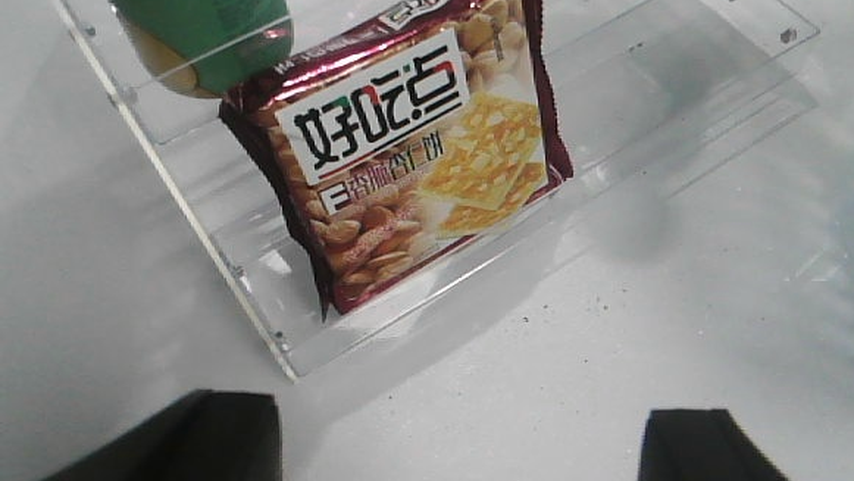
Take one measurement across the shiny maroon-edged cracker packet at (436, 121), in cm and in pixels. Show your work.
Real span ≈ 13.3 cm
Opposite edges: (281, 203), (543, 66)
Apparent span = √((543 - 281)² + (203 - 66)²) = 296 px
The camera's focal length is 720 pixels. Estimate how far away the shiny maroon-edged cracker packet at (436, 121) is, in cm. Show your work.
Distance = focal length × real span / apparent span = 720 × 13.3 / 296 = 32.4 cm
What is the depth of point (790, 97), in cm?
42.7
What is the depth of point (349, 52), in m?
0.28
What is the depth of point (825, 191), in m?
0.39
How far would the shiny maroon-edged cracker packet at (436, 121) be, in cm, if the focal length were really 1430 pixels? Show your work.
Distance = focal length × real span / apparent span = 1430 × 13.3 / 296 = 64.3 cm
